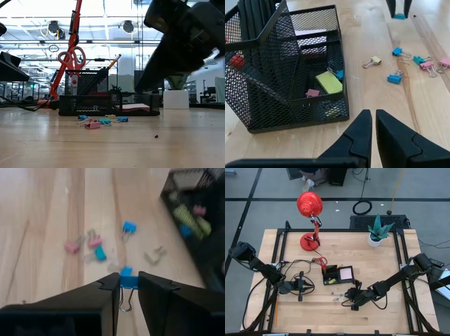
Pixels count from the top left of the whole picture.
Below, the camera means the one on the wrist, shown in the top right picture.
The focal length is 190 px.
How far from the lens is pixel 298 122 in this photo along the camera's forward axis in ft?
0.63

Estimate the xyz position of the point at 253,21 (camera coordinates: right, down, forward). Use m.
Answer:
(-0.088, -0.067, 0.209)

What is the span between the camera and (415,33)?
0.996ft

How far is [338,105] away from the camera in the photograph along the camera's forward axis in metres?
0.19

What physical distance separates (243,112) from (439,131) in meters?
0.18

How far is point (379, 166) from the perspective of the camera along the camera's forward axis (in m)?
0.15

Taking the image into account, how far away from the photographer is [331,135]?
0.18 m

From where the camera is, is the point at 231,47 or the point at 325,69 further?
the point at 325,69

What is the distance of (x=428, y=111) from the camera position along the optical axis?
0.18 meters

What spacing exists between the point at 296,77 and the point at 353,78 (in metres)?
0.07

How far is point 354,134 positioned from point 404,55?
216 millimetres

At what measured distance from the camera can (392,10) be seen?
0.26m

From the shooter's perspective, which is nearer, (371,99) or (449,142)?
(449,142)

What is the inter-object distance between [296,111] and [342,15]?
0.28m

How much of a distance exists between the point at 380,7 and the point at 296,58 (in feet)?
0.81

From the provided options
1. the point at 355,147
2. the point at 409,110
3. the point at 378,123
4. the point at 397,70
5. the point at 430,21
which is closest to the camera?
the point at 355,147

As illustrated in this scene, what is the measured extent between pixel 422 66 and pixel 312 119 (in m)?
0.15

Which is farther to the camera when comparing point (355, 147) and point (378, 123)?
point (378, 123)

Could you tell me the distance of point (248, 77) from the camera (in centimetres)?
16.7

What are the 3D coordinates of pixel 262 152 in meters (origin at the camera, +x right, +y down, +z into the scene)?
(-0.069, 0.063, 0.183)

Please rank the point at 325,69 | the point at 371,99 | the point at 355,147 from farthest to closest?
the point at 325,69 > the point at 371,99 > the point at 355,147

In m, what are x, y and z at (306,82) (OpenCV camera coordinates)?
(-0.038, -0.003, 0.248)

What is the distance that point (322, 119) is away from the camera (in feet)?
0.63
